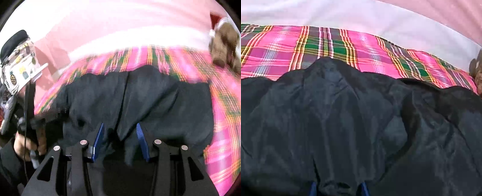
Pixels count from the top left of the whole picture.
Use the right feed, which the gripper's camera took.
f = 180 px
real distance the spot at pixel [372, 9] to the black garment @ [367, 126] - 63.2 centimetres.
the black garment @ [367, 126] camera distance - 13.7 centimetres.
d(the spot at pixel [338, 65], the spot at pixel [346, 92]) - 4.7 centimetres.
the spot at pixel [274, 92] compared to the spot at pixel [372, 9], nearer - The spot at pixel [274, 92].
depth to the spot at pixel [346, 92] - 15.4 centimetres.
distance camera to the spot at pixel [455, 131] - 14.8 centimetres.
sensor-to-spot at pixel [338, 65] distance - 18.7 centimetres.
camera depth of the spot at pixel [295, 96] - 13.7 centimetres.
